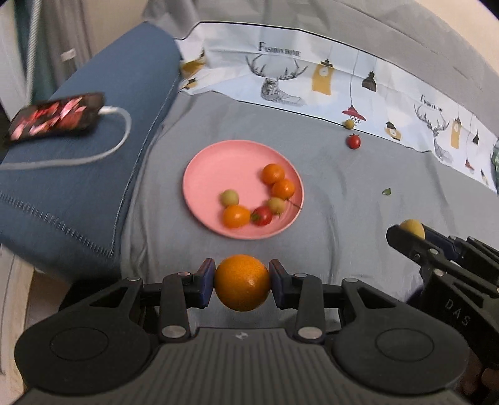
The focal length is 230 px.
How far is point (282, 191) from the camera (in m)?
0.375
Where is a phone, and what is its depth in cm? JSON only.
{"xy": [55, 116], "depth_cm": 21.2}
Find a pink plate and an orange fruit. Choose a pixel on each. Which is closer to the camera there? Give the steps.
Pink plate: at (199, 178), depth ~ 38.7 cm
Orange fruit: at (242, 282), depth ~ 11.8 cm
Depths: 11.8 < 38.7
Closer: orange fruit
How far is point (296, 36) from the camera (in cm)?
51.3
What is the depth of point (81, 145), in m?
0.224
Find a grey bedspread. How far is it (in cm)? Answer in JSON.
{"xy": [327, 193], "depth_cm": 42.2}
